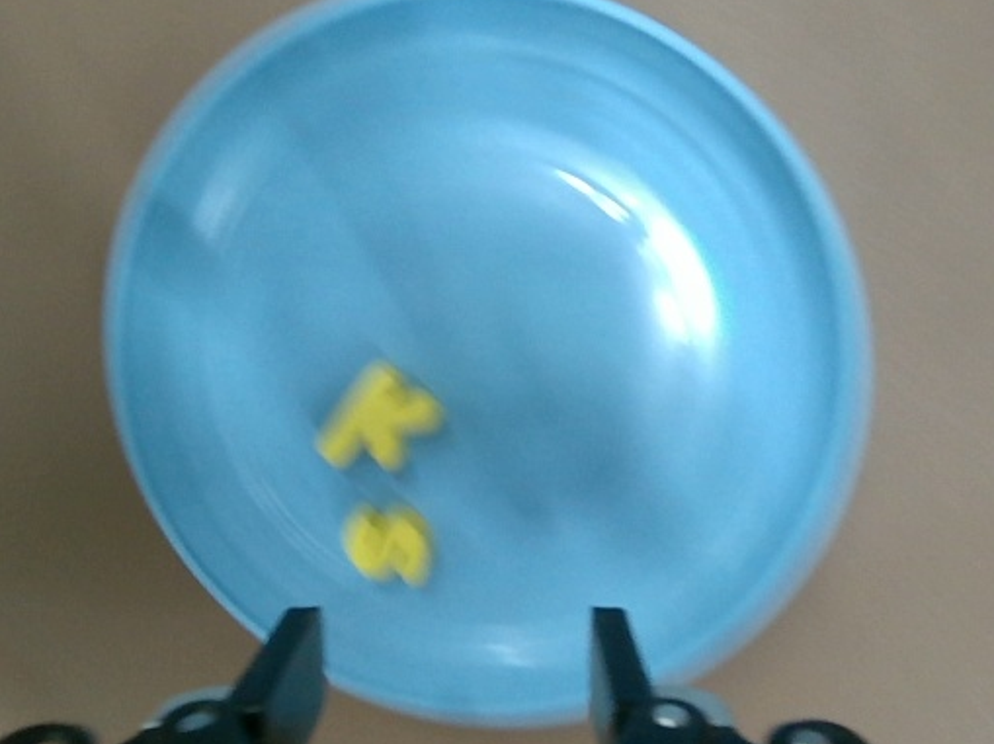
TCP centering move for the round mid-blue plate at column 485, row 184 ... 6 millimetres right, 105 millimetres up
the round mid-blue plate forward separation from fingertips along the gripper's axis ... 48 millimetres
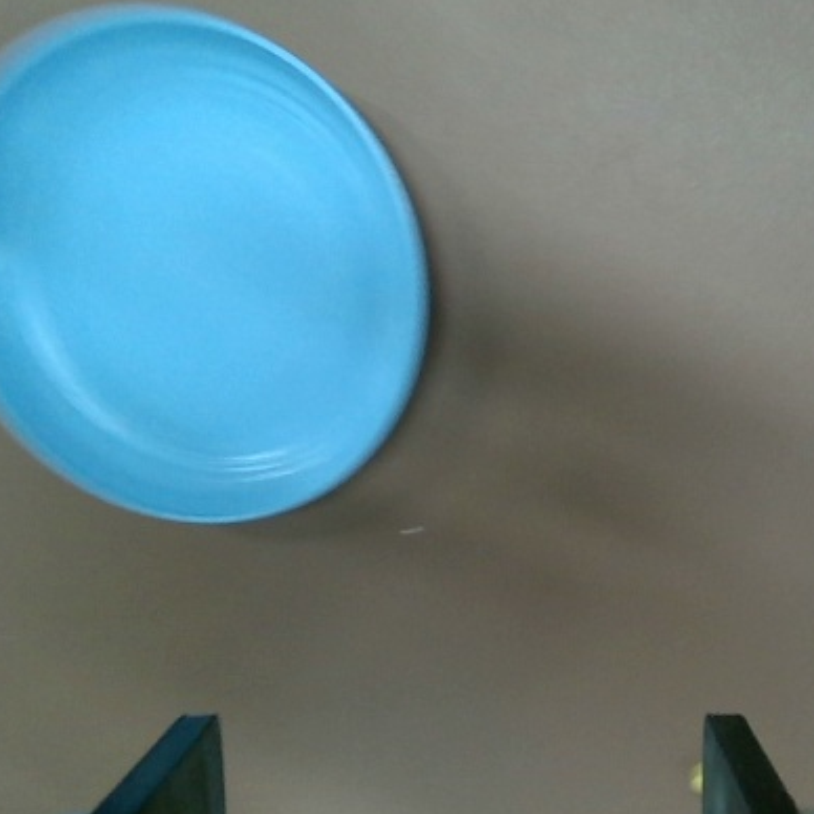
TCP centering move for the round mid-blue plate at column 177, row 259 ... 129 millimetres left, 115 millimetres up
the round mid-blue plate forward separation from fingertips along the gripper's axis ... 179 millimetres
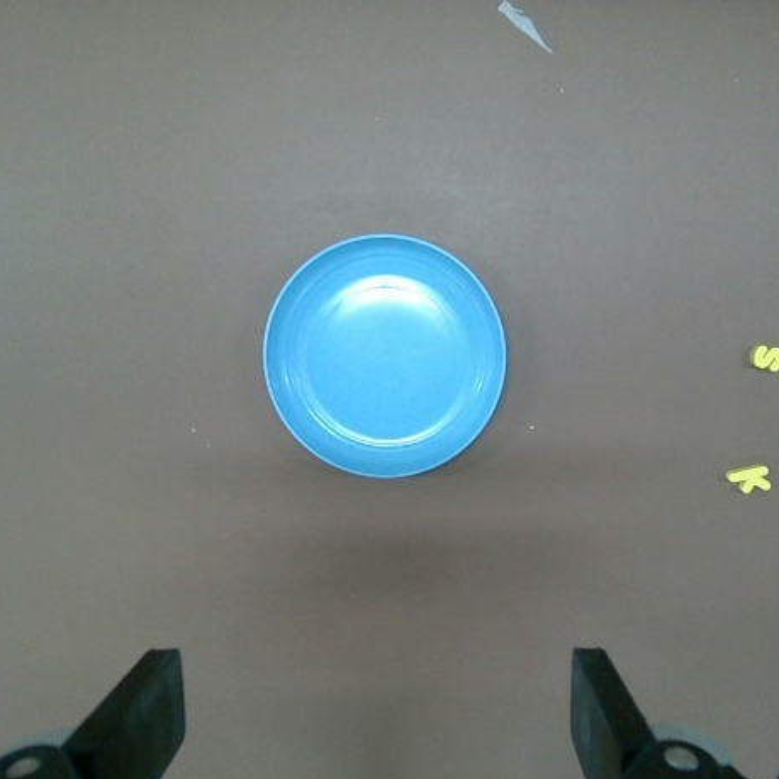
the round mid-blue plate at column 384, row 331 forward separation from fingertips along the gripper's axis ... 395 millimetres
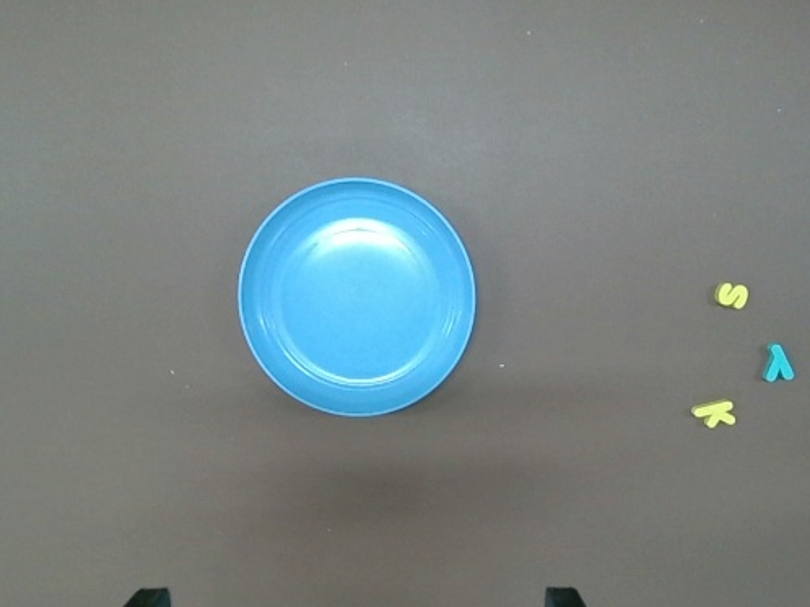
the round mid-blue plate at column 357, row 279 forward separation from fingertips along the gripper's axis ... 385 millimetres
